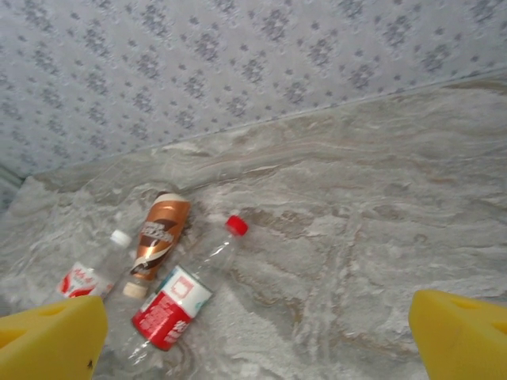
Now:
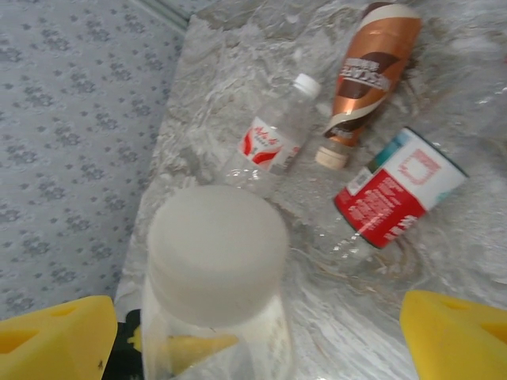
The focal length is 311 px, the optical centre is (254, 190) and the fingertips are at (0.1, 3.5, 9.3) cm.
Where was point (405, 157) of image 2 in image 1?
[174, 281]
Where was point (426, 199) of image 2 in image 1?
[188, 307]
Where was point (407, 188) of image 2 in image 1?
[176, 301]
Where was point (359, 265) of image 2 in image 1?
[153, 374]
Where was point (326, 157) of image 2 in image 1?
[131, 289]
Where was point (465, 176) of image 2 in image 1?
[209, 291]
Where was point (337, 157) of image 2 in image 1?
[139, 288]
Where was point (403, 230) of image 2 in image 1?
[178, 333]
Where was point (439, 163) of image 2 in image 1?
[192, 283]
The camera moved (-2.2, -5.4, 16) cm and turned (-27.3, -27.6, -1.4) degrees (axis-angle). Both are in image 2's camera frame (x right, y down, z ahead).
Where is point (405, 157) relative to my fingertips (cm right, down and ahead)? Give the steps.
In image 1: (174, 281)
Lens distortion: small
Corrected for the turn = (174, 281) rotated by (27.3, 27.6, 1.4) degrees = (330, 127)
Shift in x = 330 - 405 = -75 px
Pixels from centre = 330 - 254 = 76 px
Depth = (focal length · move right - pixels from centre · move ahead) / shift = (311 · (-2.2) - 76 · 16) / (-75) = (-684.2 - 1216) / (-75) = -1900.2 / (-75) = 25.3 cm
Right of the camera = (x - centre x) · depth / focal length = (405 - 254) · 25.3 / 311 = 12.3 cm
Down from the camera = (y - centre y) · depth / focal length = (157 - 190) · 25.3 / 311 = -2.7 cm
Offset = (right, down, depth) - fingertips = (12.3, -2.7, 25.3) - (0.1, 3.5, 9.3) = (12.2, -6.2, 16.0) cm
If I closed now, would that point be between the fingertips? no
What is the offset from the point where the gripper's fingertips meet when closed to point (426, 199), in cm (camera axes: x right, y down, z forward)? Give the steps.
In image 1: (188, 307)
Lens distortion: small
Corrected for the turn = (188, 307) rotated by (27.3, 27.6, 1.4) degrees = (342, 152)
Shift in x = 342 - 426 = -84 px
Pixels from centre = 342 - 254 = 88 px
Depth = (focal length · move right - pixels from centre · move ahead) / shift = (311 · (-2.2) - 88 · 16) / (-84) = (-684.2 - 1408) / (-84) = -2092.2 / (-84) = 24.9 cm
Right of the camera = (x - centre x) · depth / focal length = (426 - 254) · 24.9 / 311 = 13.8 cm
Down from the camera = (y - centre y) · depth / focal length = (199 - 190) · 24.9 / 311 = 0.7 cm
Offset = (right, down, depth) - fingertips = (13.8, 0.7, 24.9) - (0.1, 3.5, 9.3) = (13.7, -2.8, 15.6) cm
If I closed now, would that point be between the fingertips? no
